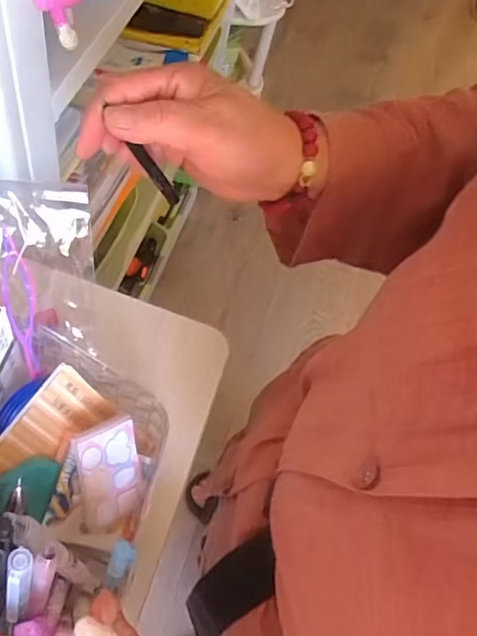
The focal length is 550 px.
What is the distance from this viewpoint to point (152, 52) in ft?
2.874

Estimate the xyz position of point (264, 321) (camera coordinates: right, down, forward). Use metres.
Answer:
(0.047, 0.004, 1.364)

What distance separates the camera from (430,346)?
0.240m

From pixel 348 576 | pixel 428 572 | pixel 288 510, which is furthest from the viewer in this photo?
pixel 288 510

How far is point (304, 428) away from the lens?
320 mm

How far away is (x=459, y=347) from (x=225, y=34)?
1204 millimetres

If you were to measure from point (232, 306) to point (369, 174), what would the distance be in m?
1.054

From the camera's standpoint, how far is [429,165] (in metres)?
0.320

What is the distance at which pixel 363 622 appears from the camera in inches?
8.80

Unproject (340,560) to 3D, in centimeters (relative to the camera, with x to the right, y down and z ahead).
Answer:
(3.8, 9.8, 24.7)

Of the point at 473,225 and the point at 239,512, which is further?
the point at 239,512

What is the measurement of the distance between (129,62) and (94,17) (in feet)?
1.350

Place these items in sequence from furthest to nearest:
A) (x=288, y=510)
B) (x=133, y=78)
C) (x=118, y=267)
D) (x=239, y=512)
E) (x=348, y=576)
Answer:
(x=118, y=267)
(x=239, y=512)
(x=288, y=510)
(x=133, y=78)
(x=348, y=576)

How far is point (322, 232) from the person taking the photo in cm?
34.2

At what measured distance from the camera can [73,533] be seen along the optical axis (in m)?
0.331

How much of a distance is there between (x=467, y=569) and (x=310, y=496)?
0.285 ft

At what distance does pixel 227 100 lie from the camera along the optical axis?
268 millimetres

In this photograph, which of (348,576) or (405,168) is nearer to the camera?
(348,576)

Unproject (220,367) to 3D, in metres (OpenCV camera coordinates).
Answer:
(-0.019, 0.038, 0.447)

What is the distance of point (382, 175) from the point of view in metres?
0.319

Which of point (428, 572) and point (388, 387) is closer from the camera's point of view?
point (428, 572)

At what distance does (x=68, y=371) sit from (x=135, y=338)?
125 mm

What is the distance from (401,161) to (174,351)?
0.223 meters
